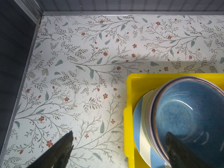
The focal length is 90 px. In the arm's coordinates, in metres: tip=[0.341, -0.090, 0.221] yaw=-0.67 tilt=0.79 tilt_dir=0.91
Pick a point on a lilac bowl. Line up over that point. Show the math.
Lilac bowl: pixel (150, 116)
Where the gripper would land: (117, 124)
Gap right in the picture: about 0.056 m
Gap up in the picture: about 0.020 m
Picture right, in the arm's axes = (cos(yaw), sin(yaw)) = (cos(-0.67), sin(-0.67)) = (0.784, -0.621)
Picture up, in the arm's axes = (-sin(yaw), cos(yaw)) = (0.621, 0.784)
Move = gap right * picture right + gap up * picture up = 0.056 * (0.784, -0.621) + 0.020 * (0.621, 0.784) = (0.056, -0.019) m
Goal = tip + move = (0.341, -0.090) + (0.056, -0.019) = (0.397, -0.109) m
Length of the move = sqrt(0.056^2 + (-0.019)^2) = 0.059 m
Lined up before the move (within 0.02 m)? 0.059 >= 0.02, so no
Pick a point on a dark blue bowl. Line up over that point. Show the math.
Dark blue bowl: pixel (194, 116)
Where the gripper would land: (117, 124)
Gap right in the picture: about 0.168 m
Gap up in the picture: about 0.020 m
Picture right, in the arm's axes = (cos(yaw), sin(yaw)) = (cos(-0.67), sin(-0.67)) = (0.784, -0.621)
Picture up, in the arm's axes = (-sin(yaw), cos(yaw)) = (0.621, 0.784)
Move = gap right * picture right + gap up * picture up = 0.168 * (0.784, -0.621) + 0.020 * (0.621, 0.784) = (0.144, -0.089) m
Goal = tip + move = (0.341, -0.090) + (0.144, -0.089) = (0.485, -0.179) m
Length of the move = sqrt(0.144^2 + (-0.089)^2) = 0.169 m
Lined up before the move (within 0.02 m)? 0.169 >= 0.02, so no
